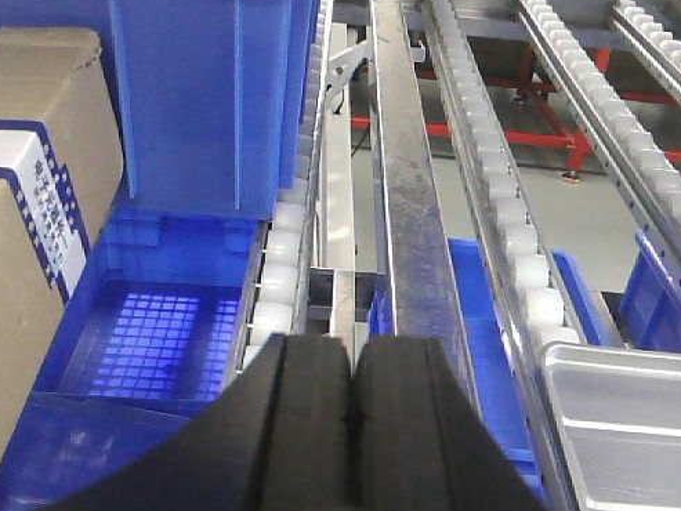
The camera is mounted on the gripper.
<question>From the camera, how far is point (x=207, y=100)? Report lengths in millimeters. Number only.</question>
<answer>391</answer>
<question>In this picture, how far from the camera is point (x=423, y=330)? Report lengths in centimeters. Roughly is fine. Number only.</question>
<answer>36</answer>
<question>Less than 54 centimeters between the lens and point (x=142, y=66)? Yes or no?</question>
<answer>Yes.</answer>
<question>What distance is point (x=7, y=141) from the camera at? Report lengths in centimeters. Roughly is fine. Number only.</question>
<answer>29</answer>
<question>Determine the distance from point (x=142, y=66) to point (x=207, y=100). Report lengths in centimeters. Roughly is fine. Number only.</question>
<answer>4</answer>
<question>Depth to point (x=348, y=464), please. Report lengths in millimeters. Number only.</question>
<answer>88</answer>
